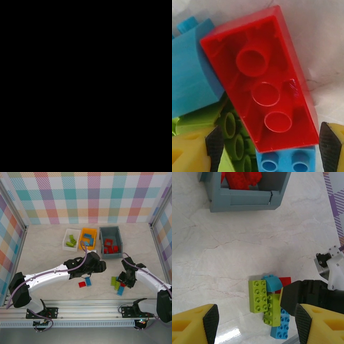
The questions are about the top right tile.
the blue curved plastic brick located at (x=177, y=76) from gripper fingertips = 1.8 inches.
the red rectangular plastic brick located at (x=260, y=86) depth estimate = 3.4 inches.
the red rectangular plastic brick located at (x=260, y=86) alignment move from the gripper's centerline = 0.1 inches left, 0.9 inches up.
